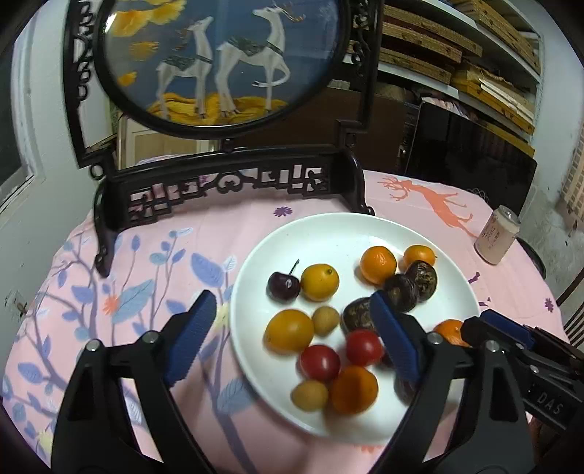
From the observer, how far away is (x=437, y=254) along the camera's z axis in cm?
23.7

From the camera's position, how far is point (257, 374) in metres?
0.131

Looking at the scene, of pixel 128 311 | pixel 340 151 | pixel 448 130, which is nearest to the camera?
pixel 128 311

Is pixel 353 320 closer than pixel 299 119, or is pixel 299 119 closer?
pixel 353 320

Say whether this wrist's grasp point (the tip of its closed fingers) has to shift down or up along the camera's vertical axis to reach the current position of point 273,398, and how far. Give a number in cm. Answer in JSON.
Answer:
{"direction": "down", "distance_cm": 7.4}

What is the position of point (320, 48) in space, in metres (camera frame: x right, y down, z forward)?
(0.035, -0.226, 0.209)

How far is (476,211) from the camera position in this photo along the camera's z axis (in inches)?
15.75

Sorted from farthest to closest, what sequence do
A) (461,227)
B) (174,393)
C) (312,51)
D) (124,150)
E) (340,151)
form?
(124,150) → (461,227) → (340,151) → (312,51) → (174,393)

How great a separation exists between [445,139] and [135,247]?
114.3cm

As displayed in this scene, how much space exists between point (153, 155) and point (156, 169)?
94.9 cm

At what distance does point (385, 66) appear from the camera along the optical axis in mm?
726

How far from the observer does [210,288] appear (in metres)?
0.211

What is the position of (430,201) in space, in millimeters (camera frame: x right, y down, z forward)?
(287, -60, 399)

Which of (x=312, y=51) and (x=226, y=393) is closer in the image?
(x=226, y=393)

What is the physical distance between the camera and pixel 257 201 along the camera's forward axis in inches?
13.04

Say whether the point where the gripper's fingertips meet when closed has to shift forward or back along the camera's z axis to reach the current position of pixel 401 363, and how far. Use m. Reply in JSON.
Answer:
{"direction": "back", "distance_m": 0.061}

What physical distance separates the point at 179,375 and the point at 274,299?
145 mm

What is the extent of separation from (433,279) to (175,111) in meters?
0.330

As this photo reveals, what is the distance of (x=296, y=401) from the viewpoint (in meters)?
0.118

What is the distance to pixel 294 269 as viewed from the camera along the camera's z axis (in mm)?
234

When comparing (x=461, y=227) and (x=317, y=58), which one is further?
(x=461, y=227)

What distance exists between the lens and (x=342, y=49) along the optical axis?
21.5 cm

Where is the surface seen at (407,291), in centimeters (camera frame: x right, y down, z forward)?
(11.0, 5.8, 18.8)

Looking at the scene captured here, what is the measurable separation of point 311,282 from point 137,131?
1196 mm

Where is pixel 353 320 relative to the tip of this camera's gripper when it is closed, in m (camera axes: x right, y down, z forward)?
(0.053, 0.041, 0.044)

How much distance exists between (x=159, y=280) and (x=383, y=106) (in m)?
1.017

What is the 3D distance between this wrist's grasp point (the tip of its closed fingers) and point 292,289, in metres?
0.067
